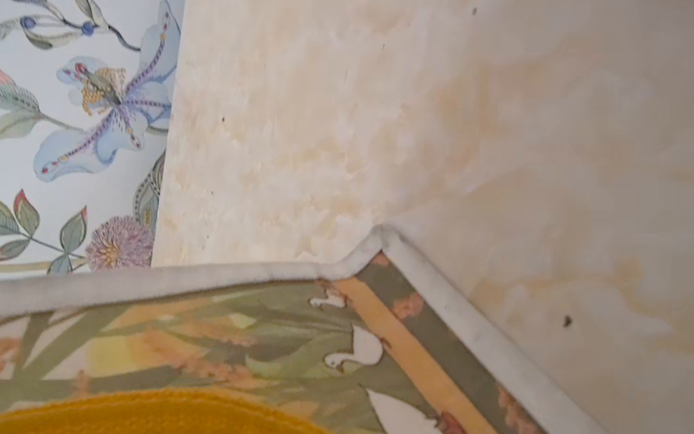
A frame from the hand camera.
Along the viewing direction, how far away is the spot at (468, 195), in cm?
Roughly 20.2 cm from the viewpoint.
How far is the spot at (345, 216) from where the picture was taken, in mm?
It's roughly 267 mm from the lens.
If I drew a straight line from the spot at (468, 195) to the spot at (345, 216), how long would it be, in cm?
8.3 cm or so.
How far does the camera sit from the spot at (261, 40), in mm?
It's 367 mm away.
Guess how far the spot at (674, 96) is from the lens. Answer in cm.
About 14.7 cm.
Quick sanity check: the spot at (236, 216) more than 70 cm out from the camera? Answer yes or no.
No.
